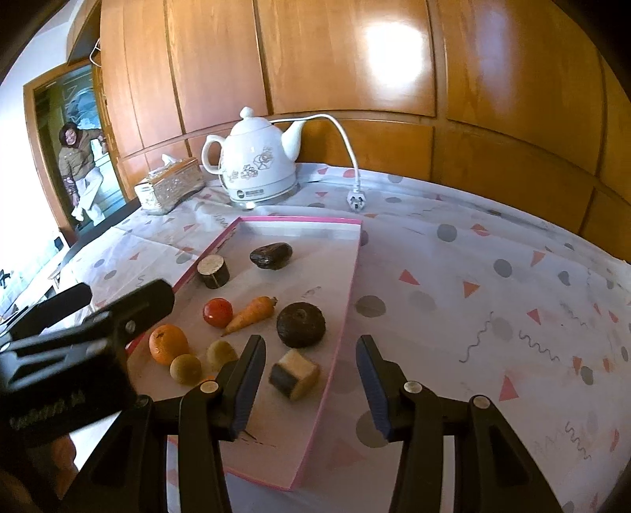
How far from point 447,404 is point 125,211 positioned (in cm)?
91.4

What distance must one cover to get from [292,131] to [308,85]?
13.8 cm

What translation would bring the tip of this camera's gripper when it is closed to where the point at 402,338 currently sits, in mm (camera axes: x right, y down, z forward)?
(81, 20, 70)

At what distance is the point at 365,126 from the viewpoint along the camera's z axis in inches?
16.10

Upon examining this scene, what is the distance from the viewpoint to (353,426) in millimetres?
147

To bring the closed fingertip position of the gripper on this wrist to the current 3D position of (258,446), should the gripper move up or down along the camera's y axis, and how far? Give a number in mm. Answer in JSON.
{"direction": "down", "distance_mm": 84}

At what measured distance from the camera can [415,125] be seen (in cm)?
35.9

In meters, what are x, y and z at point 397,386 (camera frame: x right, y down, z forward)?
(0.032, 0.040, 0.078)

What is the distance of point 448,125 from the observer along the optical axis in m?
0.33

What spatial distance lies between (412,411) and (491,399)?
6.00 inches

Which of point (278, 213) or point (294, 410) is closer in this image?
point (294, 410)

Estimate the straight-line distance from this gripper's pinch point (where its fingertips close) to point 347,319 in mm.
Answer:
97

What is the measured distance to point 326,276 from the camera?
266mm

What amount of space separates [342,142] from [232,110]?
1.047 ft

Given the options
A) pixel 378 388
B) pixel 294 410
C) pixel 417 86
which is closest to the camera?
pixel 378 388

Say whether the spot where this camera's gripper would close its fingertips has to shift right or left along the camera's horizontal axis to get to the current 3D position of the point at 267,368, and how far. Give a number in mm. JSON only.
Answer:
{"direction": "left", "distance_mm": 37}

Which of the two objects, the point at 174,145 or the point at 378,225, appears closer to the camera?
the point at 378,225

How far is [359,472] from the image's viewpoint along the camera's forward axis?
0.12 m

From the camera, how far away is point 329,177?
1.547ft

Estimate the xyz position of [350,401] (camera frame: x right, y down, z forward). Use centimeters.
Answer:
(3.0, 9.4, 16.2)

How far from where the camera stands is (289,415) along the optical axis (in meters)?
0.15

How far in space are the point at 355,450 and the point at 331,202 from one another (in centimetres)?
37.6

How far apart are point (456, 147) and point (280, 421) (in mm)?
492

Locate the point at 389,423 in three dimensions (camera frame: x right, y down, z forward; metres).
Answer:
(0.025, 0.047, 0.064)

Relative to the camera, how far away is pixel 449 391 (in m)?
0.15

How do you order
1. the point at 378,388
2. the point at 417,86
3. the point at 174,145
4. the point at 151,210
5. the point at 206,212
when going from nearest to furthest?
the point at 378,388 → the point at 417,86 → the point at 206,212 → the point at 151,210 → the point at 174,145
